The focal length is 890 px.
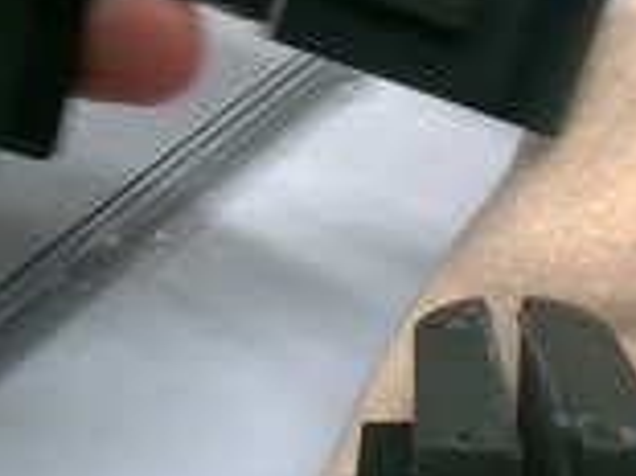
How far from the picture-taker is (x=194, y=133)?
20.5cm

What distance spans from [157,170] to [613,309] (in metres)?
0.12

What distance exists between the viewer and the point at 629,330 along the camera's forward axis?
90 millimetres

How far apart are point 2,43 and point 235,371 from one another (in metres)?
0.07

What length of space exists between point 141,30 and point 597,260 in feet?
0.24

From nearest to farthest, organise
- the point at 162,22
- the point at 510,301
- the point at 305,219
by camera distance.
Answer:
the point at 510,301 < the point at 162,22 < the point at 305,219

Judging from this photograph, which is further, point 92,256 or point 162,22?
point 92,256

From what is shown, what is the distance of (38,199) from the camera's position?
0.20m

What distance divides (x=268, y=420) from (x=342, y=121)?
0.08 m

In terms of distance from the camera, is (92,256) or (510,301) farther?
(92,256)

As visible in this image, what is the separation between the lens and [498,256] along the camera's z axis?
10.0 cm

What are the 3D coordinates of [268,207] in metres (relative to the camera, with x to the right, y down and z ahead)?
(-0.009, -0.006, 0.183)

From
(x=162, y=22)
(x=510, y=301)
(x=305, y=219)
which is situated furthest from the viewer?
(x=305, y=219)

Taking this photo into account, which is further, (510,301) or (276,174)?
(276,174)

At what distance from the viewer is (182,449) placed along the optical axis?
0.467 ft

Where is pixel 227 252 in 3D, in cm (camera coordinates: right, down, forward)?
(-1.7, 0.3, 17.5)

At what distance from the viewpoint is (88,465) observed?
5.67 inches

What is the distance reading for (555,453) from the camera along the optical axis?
0.246 ft

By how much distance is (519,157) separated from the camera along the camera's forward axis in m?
0.11

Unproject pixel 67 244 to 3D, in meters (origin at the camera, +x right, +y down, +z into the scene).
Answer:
(-0.048, 0.002, 0.182)

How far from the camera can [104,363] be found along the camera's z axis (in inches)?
6.31

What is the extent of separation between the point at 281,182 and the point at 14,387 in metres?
0.07

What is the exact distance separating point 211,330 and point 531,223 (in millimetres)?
79
